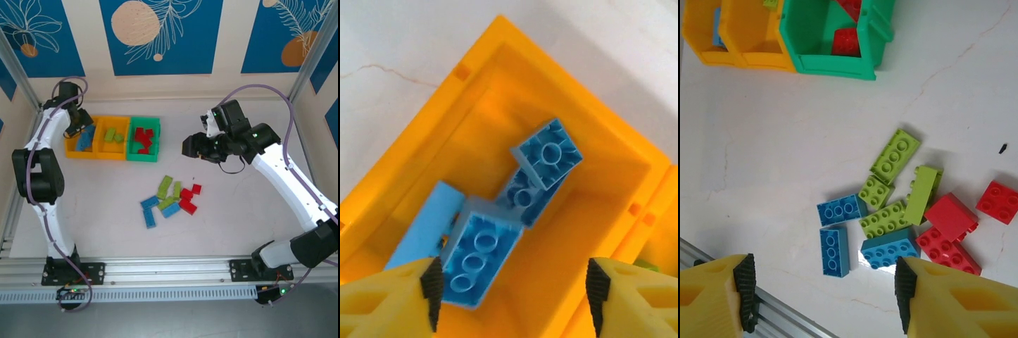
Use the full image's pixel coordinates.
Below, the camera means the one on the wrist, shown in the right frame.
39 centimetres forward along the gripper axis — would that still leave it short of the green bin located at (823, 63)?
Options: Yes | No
No
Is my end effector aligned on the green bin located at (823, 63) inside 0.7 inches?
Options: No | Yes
No
